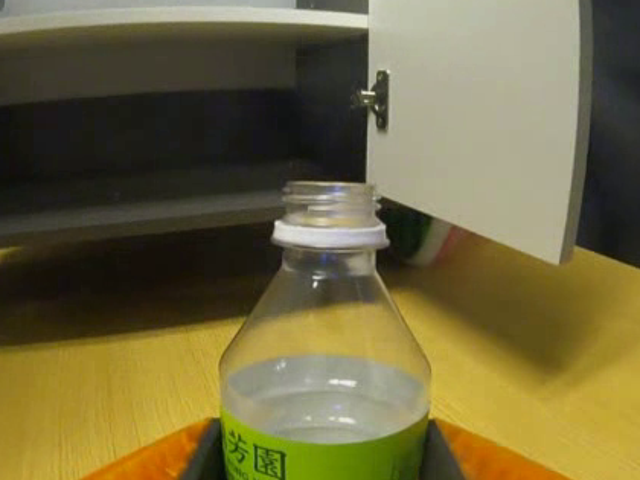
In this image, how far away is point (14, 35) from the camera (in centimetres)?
32.5

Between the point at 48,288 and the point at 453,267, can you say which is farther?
the point at 453,267

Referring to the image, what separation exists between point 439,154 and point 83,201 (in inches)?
13.94

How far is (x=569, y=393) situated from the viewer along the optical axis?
0.354 meters

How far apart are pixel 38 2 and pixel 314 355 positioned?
0.686m

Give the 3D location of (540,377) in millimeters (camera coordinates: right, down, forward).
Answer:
(192, 138, 381)

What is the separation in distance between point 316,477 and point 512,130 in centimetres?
26.8

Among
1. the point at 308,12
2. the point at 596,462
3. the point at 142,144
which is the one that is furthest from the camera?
the point at 142,144

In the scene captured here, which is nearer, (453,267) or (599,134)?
(453,267)

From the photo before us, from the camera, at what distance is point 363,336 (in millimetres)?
122

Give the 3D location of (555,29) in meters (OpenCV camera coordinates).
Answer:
(0.140, -0.140, 0.240)

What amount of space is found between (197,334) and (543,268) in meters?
0.454

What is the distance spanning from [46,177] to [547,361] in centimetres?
64.7

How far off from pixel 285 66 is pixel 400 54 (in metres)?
0.298

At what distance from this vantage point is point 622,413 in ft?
1.047

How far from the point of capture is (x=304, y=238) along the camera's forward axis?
122 millimetres

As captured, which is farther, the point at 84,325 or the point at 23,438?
the point at 84,325

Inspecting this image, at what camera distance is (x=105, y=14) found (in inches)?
13.15

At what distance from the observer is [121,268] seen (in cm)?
60.8

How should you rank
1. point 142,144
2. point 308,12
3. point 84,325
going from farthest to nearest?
1. point 142,144
2. point 84,325
3. point 308,12

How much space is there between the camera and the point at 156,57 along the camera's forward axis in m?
0.580

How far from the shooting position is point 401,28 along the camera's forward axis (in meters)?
0.389

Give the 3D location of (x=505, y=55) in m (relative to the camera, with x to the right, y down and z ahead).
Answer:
(0.123, -0.137, 0.284)
